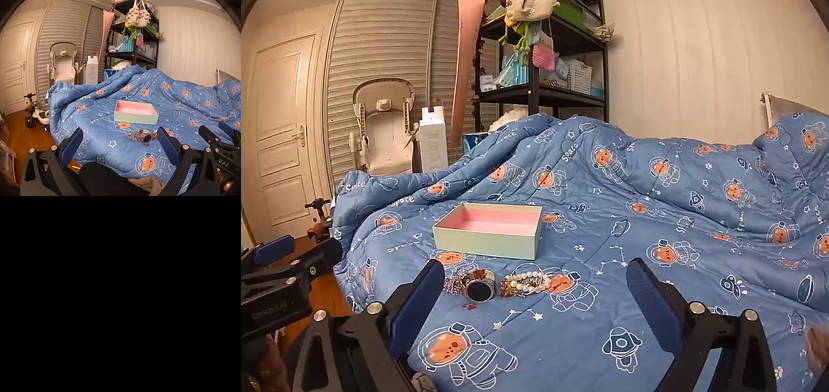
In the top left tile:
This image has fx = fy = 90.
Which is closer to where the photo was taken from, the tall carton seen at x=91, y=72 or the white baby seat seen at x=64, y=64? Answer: The tall carton, by the look of it.
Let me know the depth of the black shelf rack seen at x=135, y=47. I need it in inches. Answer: Estimated at 35.5 inches.
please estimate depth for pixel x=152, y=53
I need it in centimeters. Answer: Estimated at 139.6 centimeters.
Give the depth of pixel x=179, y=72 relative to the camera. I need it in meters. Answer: Approximately 1.296 meters.
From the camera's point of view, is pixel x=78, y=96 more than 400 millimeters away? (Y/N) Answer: Y
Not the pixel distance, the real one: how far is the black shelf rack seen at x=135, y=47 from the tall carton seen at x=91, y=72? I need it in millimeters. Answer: Approximately 558 millimeters.
